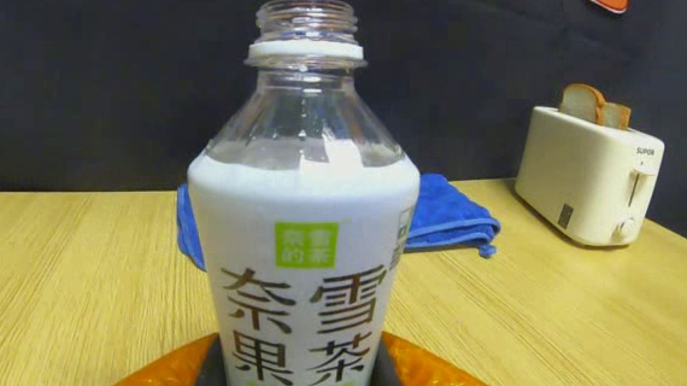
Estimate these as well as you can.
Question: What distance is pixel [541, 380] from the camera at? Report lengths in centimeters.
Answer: 15.8 centimeters

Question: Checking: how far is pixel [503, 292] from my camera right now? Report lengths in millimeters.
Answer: 242 millimeters

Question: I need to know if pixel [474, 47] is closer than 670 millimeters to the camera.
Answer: Yep

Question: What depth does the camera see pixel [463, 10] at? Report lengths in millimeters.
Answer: 318 millimeters

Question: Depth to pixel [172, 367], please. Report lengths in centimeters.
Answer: 10.4 centimeters

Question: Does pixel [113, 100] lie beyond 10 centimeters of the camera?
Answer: Yep

